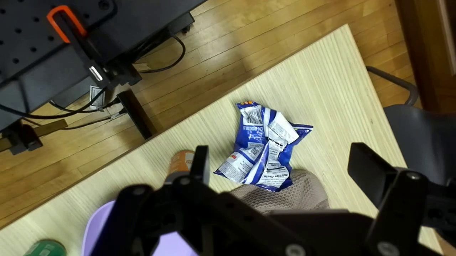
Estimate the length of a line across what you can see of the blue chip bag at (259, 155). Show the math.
True span ≈ 11.4 cm
Edge pixels: (249, 183), (276, 111)
Span in the image = √((276 − 249)² + (183 − 111)²) = 77 px
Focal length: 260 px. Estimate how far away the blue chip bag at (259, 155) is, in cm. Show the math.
Distance = focal length × true span / span in the image = 260 × 11.4 / 77 = 38.5 cm
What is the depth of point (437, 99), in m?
1.186
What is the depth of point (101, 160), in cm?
112.7
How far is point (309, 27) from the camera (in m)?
1.143
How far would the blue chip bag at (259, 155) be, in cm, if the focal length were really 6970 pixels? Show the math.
Distance = focal length × true span / span in the image = 6970 × 11.4 / 77 = 1031.9 cm
